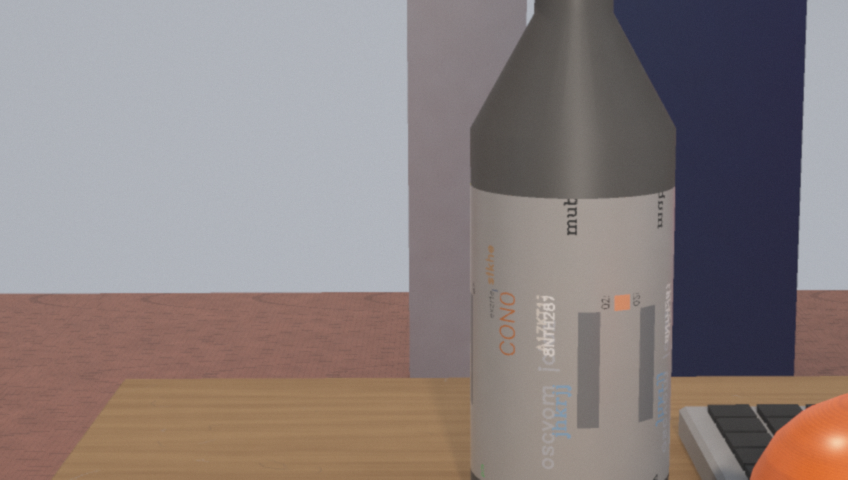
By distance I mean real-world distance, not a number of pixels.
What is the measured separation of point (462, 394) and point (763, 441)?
16.5cm

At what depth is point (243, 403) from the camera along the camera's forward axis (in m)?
0.691

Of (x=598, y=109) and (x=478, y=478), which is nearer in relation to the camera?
(x=598, y=109)

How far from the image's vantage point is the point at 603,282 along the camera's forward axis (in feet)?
1.675

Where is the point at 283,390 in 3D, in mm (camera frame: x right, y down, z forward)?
(-62, 67, 712)

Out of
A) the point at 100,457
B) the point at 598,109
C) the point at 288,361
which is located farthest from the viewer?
the point at 288,361

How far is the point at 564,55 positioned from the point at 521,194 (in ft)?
0.152

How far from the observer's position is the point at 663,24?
3516 mm

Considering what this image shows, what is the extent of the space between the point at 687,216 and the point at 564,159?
313.5cm

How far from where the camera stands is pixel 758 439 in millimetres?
578

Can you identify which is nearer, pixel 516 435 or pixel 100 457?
pixel 516 435

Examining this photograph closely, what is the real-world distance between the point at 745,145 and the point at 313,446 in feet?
9.977

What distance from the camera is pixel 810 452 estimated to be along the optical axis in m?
0.415

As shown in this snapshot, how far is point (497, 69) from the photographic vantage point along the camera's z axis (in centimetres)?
383.5

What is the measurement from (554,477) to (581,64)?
0.438ft

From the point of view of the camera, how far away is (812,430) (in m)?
0.421

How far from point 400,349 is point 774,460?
3.897m

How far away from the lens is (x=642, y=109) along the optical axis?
0.513 meters

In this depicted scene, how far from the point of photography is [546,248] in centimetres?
51.0

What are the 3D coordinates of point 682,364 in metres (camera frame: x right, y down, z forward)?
(0.587, 0.283, 3.650)

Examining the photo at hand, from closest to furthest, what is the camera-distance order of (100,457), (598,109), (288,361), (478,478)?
(598,109)
(478,478)
(100,457)
(288,361)

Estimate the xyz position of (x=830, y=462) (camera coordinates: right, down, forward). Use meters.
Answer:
(0.103, 0.057, 0.409)

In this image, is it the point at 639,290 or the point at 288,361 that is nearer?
the point at 639,290
